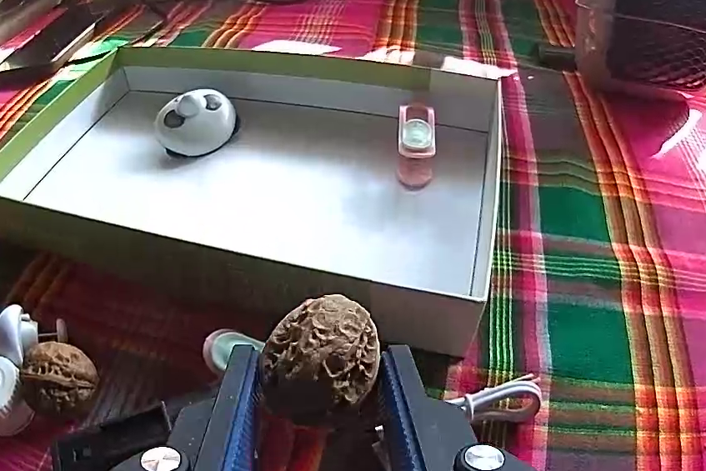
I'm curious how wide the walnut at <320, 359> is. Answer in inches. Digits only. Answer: 1
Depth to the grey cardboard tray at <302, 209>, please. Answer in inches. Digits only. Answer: 9
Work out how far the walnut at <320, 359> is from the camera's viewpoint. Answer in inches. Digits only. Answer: 4
